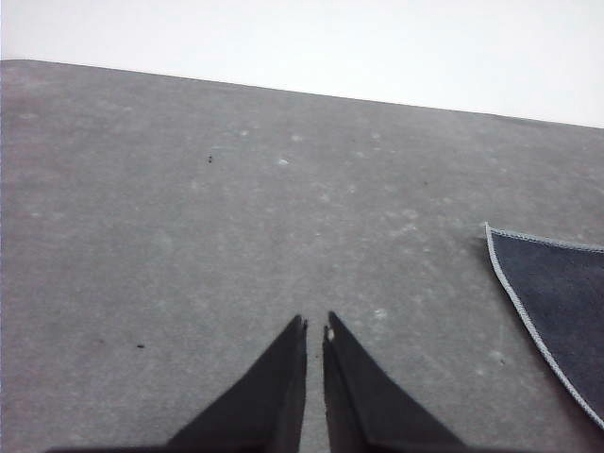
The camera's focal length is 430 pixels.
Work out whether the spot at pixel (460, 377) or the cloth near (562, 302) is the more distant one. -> cloth near (562, 302)
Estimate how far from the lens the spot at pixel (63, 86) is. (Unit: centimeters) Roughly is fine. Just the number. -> 58
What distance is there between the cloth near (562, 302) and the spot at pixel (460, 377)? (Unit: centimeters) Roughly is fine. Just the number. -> 13
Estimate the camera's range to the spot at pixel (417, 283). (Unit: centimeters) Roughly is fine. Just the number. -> 33
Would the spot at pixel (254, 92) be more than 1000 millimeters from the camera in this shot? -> Nope
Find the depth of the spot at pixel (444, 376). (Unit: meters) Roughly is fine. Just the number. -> 0.26
